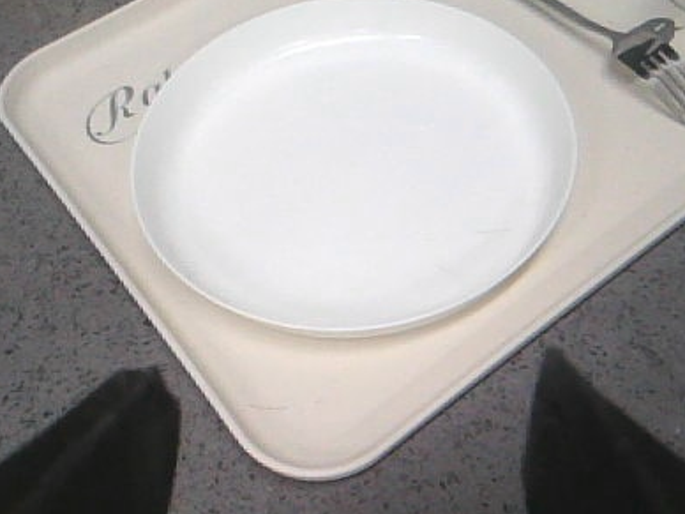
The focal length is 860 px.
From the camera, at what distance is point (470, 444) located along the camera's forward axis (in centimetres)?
30.1

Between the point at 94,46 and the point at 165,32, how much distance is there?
0.117 ft

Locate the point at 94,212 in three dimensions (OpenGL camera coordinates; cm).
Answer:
(-10.7, 1.9, -37.5)

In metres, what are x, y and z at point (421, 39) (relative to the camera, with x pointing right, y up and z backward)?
(0.037, 0.103, -0.410)

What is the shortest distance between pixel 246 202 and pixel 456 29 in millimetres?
131

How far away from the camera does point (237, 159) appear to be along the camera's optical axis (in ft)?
1.259

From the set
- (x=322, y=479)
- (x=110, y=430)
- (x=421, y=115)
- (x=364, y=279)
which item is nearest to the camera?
(x=110, y=430)

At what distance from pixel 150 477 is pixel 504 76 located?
0.315 m

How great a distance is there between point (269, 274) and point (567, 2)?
0.695 ft

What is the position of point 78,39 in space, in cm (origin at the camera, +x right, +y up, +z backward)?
(-13.1, 10.8, -43.1)

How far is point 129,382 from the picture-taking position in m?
0.111

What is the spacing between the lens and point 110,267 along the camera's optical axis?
35.9cm

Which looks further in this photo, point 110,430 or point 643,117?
point 643,117

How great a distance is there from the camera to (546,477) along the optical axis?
0.114 metres

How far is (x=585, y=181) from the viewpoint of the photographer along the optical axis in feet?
1.188

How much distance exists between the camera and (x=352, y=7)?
0.417m

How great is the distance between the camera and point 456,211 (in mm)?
355

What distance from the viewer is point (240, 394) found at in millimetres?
318

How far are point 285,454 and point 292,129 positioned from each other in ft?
0.505

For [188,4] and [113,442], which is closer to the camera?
[113,442]

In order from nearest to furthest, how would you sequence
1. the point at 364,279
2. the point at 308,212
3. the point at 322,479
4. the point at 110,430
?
the point at 110,430
the point at 322,479
the point at 364,279
the point at 308,212

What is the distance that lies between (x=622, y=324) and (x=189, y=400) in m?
0.163
